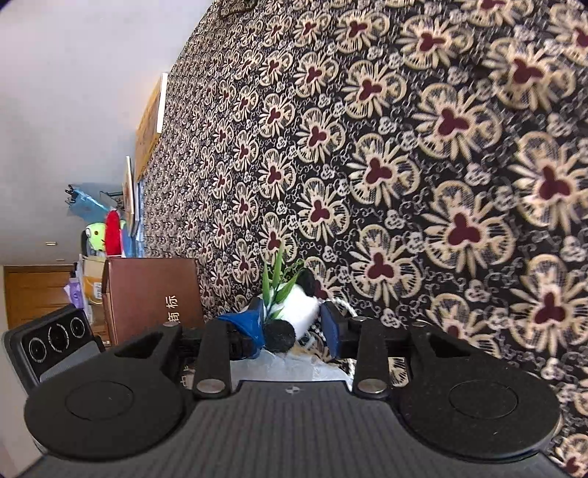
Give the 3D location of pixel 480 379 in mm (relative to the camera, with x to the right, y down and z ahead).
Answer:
(47, 35, 51)

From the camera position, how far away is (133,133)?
2.208ft

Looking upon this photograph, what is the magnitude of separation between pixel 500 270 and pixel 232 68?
1.008 ft

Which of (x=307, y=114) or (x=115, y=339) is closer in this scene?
(x=307, y=114)

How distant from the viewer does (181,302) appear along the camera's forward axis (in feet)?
0.964

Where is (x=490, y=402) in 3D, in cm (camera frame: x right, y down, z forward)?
(4.5, 3.7, 4.2)

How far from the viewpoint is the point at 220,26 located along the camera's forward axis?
0.303 metres

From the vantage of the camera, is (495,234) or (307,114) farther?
(307,114)

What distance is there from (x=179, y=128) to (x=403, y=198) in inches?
15.37

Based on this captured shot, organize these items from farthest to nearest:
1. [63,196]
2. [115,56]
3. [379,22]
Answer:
[63,196]
[115,56]
[379,22]

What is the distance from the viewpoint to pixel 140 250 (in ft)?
2.098

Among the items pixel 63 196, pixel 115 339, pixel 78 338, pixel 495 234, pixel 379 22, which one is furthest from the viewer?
pixel 63 196

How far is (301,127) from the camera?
0.180m

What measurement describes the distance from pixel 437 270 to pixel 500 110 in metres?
0.080

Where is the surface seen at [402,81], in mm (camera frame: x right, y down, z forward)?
(57, -83, 120)

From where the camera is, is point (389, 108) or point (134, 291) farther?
point (134, 291)

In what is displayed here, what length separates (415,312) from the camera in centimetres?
12.0

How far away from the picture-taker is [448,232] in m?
0.108

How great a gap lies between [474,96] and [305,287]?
0.144 metres

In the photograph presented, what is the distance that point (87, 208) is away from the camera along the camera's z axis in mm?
892

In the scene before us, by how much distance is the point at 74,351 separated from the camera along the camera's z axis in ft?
0.504
